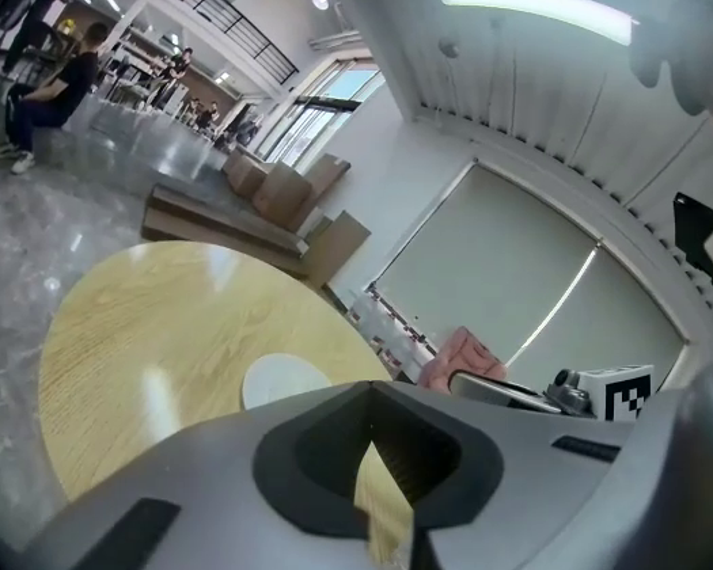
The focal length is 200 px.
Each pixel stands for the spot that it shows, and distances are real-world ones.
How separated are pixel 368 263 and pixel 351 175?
1373 mm

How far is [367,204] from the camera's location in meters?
2.552

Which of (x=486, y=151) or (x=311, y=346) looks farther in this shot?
(x=486, y=151)

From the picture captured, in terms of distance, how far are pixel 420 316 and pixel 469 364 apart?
0.721 meters

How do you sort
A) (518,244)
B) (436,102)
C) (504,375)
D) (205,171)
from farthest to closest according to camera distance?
(205,171)
(436,102)
(518,244)
(504,375)

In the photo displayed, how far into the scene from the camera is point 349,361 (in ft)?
1.444

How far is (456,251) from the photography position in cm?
208.0

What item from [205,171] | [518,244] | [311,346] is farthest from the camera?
[205,171]

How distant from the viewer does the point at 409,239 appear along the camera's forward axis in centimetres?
234.2

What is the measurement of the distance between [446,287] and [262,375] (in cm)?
213.6

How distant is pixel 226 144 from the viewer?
180.63 inches

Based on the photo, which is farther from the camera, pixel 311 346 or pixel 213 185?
pixel 213 185

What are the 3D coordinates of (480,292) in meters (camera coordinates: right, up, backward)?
(1.279, -0.081, -1.919)

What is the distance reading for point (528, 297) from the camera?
167.4 cm

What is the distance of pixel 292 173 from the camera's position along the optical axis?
2.317 meters

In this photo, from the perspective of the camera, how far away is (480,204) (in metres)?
2.010

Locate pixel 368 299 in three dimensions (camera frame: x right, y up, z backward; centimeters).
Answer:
(12.5, -14.9, -212.2)

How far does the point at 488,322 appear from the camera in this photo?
1.842 m

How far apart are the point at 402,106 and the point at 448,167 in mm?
1147

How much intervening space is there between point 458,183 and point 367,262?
4.849 ft

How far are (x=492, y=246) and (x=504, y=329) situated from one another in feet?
2.893

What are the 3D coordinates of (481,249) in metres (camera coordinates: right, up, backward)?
(1.336, 0.388, -1.962)
